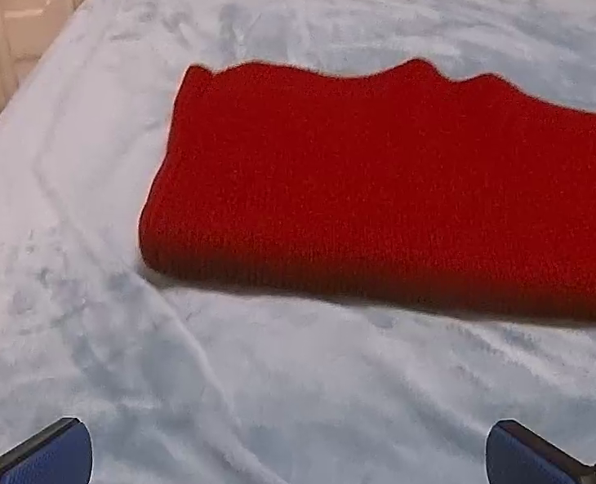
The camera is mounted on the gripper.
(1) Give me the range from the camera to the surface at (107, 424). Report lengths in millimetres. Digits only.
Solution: 329
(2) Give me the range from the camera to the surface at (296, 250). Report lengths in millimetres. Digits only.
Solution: 399
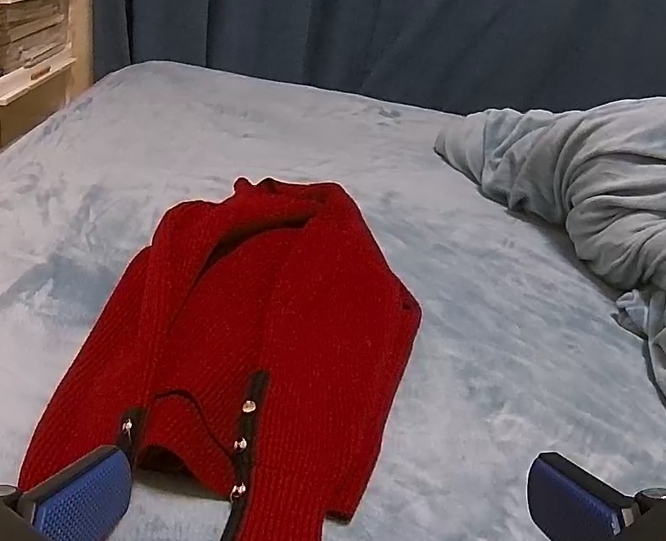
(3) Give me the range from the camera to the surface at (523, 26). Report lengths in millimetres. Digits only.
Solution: 1488
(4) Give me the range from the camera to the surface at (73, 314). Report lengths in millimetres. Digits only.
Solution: 589
